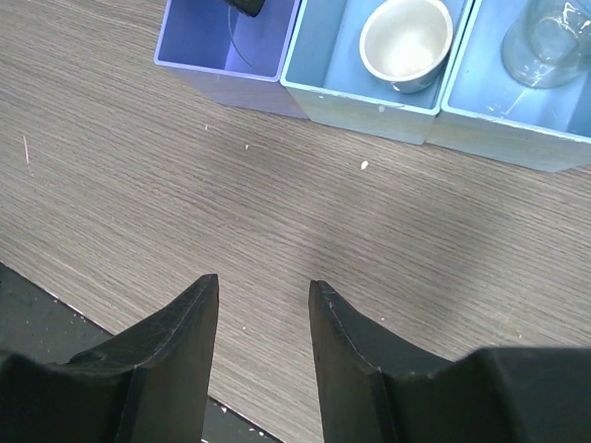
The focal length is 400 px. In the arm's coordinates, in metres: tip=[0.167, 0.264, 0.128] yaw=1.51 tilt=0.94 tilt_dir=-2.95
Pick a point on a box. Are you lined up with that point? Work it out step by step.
Box: pixel (194, 48)
Where the gripper would land, going straight down: (322, 274)
Offset right in the image ~ -0.065 m
Offset up in the image ~ 0.134 m
Image right, in the arm's axes = (cos(yaw), sin(yaw)) = (cos(1.51), sin(1.51)) = (0.061, 0.998)
Image up, in the arm's axes = (-sin(yaw), cos(yaw)) = (-0.998, 0.061)
Move = offset right * image right + offset up * image up = -0.065 * (0.061, 0.998) + 0.134 * (-0.998, 0.061) = (-0.138, -0.057) m
New position = tip + move = (0.167, 0.264) + (-0.138, -0.057) = (0.029, 0.207) m
Distance to move = sqrt((-0.138)**2 + (-0.057)**2) = 0.149 m
Lined up (within 0.02 m)? 0.149 >= 0.02, so no
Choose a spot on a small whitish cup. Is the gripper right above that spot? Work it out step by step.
Small whitish cup: pixel (405, 39)
Where the gripper would land, going straight down: (322, 274)
Offset right in the image ~ 0.052 m
Offset up in the image ~ 0.125 m
Image right, in the arm's axes = (cos(yaw), sin(yaw)) = (cos(1.51), sin(1.51)) = (0.061, 0.998)
Image up, in the arm's axes = (-sin(yaw), cos(yaw)) = (-0.998, 0.061)
Move = offset right * image right + offset up * image up = 0.052 * (0.061, 0.998) + 0.125 * (-0.998, 0.061) = (-0.122, 0.060) m
New position = tip + move = (0.167, 0.264) + (-0.122, 0.060) = (0.045, 0.324) m
Distance to move = sqrt((-0.122)**2 + 0.060**2) = 0.136 m
Lined up (within 0.02 m)? 0.136 >= 0.02, so no
